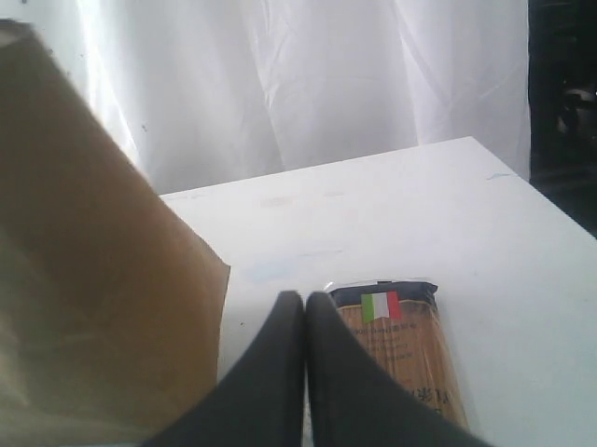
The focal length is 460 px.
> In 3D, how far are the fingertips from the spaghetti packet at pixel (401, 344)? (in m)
0.219
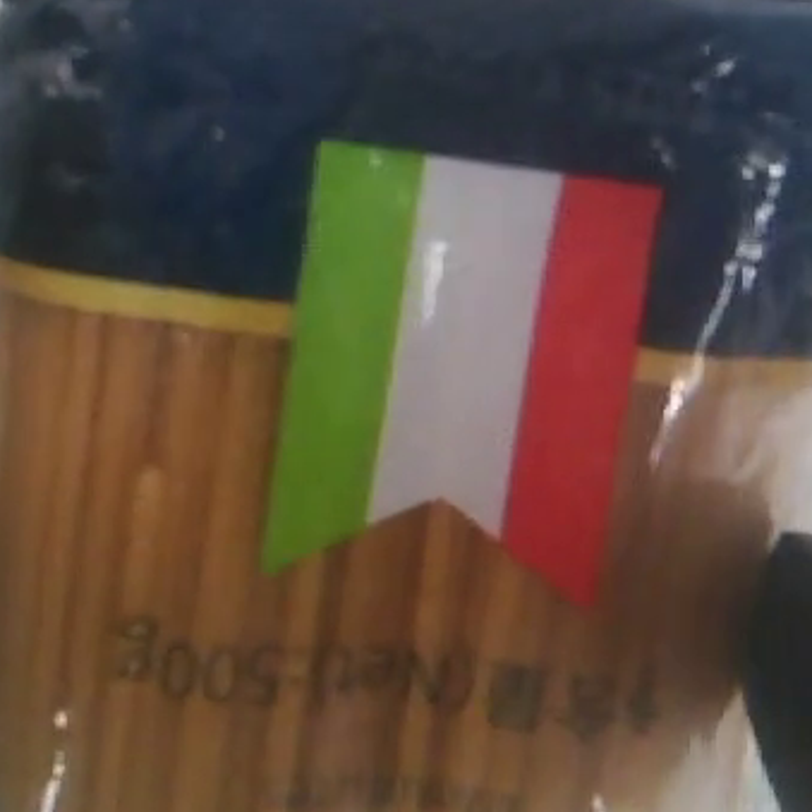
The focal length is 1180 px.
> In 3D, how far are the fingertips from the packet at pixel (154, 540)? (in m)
0.030
